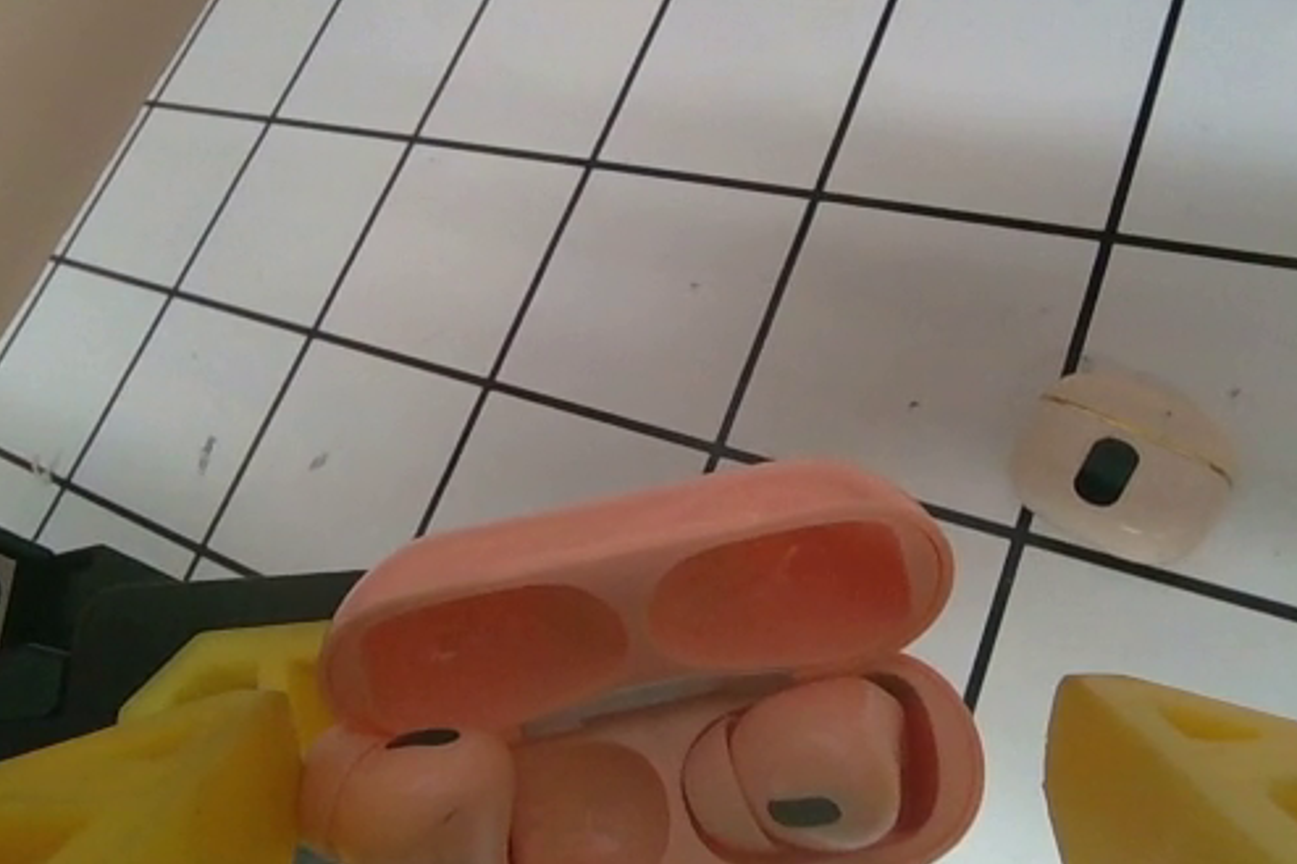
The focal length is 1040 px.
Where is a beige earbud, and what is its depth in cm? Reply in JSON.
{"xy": [1122, 468], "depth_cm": 27.0}
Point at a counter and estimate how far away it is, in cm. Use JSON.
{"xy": [676, 61], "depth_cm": 42.8}
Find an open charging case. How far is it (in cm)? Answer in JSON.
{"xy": [676, 600], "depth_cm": 9.6}
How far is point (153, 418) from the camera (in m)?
0.47
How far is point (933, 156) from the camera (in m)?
0.36
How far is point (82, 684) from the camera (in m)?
0.12
